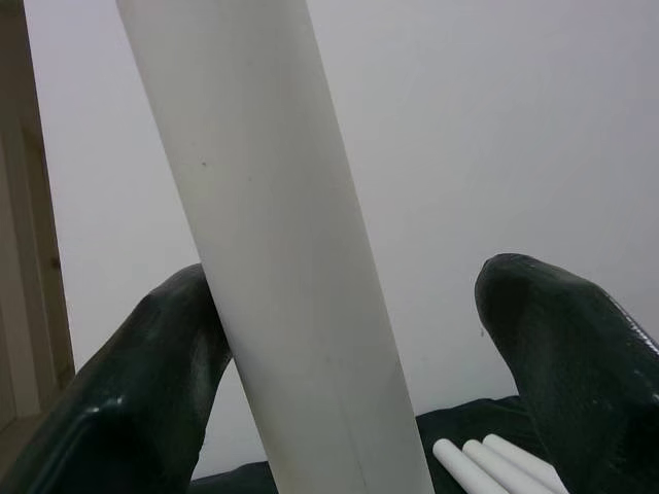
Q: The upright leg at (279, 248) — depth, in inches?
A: Its depth is about 2.9 inches.
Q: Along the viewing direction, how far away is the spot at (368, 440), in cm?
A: 8.1 centimeters, roughly.
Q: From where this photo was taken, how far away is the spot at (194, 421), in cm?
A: It's 7.2 centimeters away.
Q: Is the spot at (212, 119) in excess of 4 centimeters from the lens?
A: yep
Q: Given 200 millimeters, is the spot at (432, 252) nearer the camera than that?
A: nope
